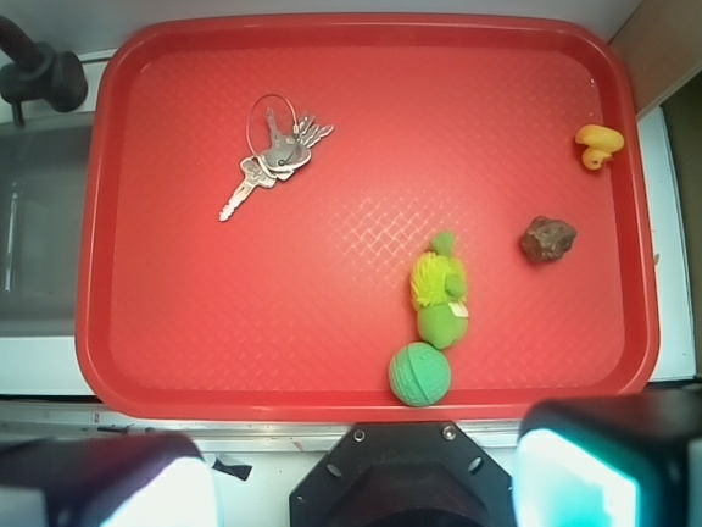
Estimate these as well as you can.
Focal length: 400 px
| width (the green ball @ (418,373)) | 4 cm |
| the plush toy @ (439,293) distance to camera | 25 cm |
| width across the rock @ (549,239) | 3 cm |
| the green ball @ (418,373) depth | 25 cm |
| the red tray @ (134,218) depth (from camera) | 29 cm |
